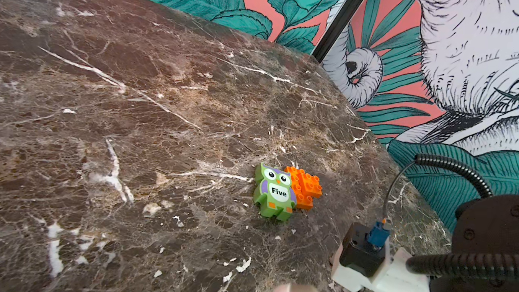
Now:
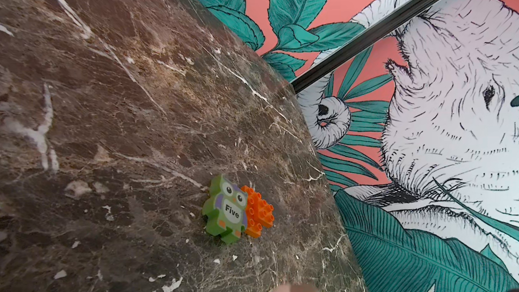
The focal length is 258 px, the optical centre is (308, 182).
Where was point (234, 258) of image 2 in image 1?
[294, 232]
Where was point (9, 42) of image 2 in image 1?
[75, 119]
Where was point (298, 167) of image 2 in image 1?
[338, 133]
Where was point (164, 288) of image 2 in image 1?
[238, 268]
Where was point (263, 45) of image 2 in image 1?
[273, 30]
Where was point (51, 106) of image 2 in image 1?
[115, 155]
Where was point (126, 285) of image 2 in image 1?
[207, 272]
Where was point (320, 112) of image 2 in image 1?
[349, 70]
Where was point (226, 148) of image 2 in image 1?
[261, 139]
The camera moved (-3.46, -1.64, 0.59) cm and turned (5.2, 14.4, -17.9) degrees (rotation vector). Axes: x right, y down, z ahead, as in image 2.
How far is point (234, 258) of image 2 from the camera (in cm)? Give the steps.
In image 1: (294, 232)
Lens distortion: small
With the camera's turn undone = (294, 232) rotated by (-5.2, -14.4, 17.9) degrees = (207, 242)
Disparity in x = 207 − 234 = -27 px
Pixels from centre = 207 − 308 = -101 px
Depth = (focal length × move right − pixels from centre × move ahead) ÷ disparity = (258 × (-3.46) − (-101) × 0.59) ÷ (-27) = (-892.68 − (-59.59)) ÷ (-27) = -833.09 ÷ (-27) = 30.9 cm
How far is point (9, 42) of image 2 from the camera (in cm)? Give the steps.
In image 1: (75, 119)
Lens distortion: small, but non-square pixels can throw off triangulation
Depth ≈ 19.0 cm
